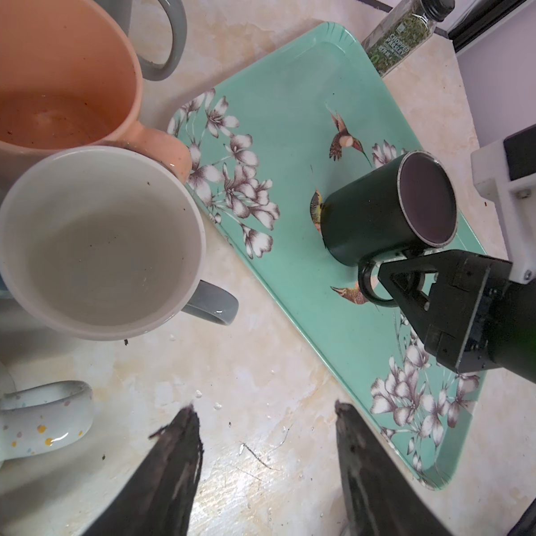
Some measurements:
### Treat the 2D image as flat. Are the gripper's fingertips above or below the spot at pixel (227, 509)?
above

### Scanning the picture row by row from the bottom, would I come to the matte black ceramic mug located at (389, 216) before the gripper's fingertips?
no

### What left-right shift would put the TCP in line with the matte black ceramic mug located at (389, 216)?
right: 0.103 m

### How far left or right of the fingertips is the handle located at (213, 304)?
left: 0.026 m

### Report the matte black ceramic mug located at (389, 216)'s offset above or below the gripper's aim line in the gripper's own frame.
up: 0.006 m

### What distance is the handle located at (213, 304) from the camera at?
0.160 m

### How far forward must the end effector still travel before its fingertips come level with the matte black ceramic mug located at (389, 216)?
0.165 m

